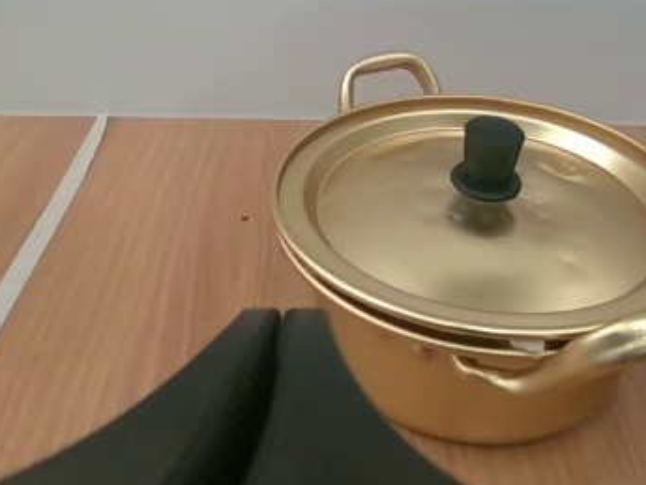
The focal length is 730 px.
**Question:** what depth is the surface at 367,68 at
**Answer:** Roughly 13.9 inches.

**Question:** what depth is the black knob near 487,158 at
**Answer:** Roughly 10.6 inches.

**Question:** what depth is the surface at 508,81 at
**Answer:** Roughly 18.7 inches.

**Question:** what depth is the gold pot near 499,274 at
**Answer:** Roughly 9.8 inches.

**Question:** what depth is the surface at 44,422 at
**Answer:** Roughly 11.5 inches.

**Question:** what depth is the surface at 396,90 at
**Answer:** Roughly 18.9 inches.

